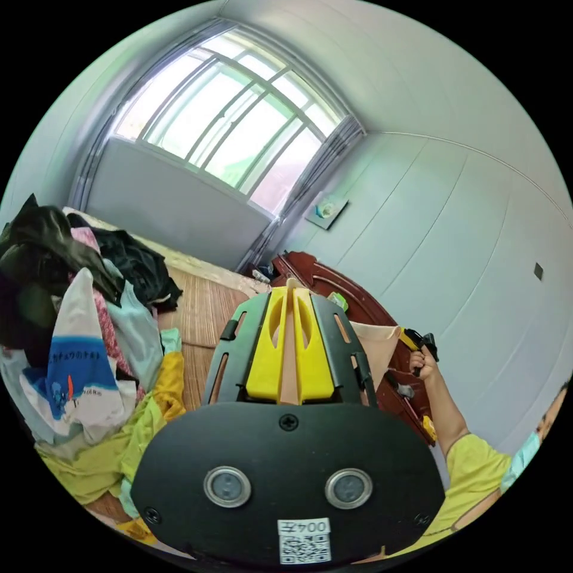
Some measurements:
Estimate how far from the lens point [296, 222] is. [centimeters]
308.5 centimeters
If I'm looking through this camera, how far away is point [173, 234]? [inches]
89.3 inches
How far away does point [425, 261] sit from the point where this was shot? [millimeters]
1391 millimeters
